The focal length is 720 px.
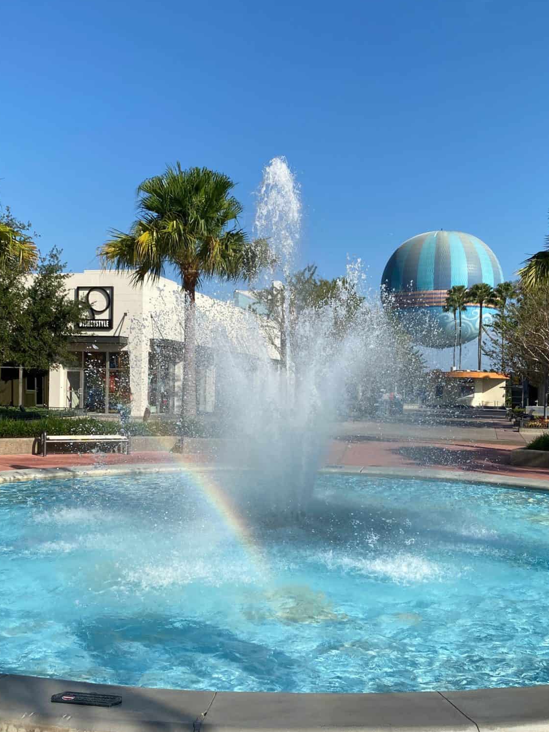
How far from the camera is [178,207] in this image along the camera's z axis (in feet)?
72.7

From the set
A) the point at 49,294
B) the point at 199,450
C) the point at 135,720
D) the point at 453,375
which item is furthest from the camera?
the point at 453,375

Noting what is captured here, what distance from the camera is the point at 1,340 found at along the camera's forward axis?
82.2 feet

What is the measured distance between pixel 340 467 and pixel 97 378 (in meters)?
27.1

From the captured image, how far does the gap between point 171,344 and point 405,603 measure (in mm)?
37784

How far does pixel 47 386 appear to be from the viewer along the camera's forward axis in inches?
1558

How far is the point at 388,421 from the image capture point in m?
39.7

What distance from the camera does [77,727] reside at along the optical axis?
11.4 feet

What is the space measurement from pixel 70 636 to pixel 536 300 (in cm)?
3800

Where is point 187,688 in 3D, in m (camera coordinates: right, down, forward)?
(-0.58, 2.15, 4.72)

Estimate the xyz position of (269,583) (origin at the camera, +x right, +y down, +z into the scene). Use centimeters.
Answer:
(-5, 218, 712)

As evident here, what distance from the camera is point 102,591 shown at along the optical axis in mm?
6871

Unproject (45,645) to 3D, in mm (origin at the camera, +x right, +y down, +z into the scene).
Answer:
(-1751, 2146, 5506)

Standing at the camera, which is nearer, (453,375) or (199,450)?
(199,450)

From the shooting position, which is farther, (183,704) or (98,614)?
(98,614)

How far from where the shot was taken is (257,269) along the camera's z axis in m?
23.0

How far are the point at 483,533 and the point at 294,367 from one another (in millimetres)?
6131

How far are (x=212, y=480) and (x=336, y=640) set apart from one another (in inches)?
331

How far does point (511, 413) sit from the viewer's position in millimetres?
43216

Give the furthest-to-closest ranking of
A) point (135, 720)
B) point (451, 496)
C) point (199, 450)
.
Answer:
point (199, 450) > point (451, 496) > point (135, 720)

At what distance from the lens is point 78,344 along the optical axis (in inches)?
1562

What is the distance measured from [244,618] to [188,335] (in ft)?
50.7

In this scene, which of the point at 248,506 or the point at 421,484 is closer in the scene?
the point at 248,506
